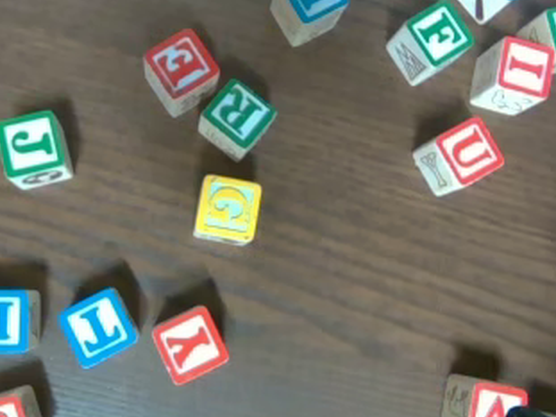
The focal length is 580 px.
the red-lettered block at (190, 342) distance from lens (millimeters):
286
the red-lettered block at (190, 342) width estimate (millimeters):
30
